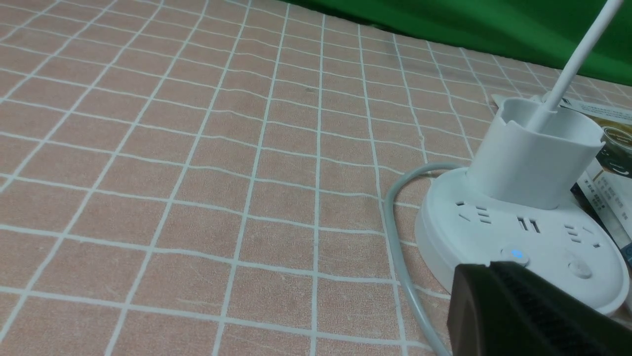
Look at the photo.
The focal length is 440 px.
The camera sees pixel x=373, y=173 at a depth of 37.0 cm.
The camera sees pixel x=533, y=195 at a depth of 31.1 cm.
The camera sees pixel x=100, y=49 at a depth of 44.8 cm.
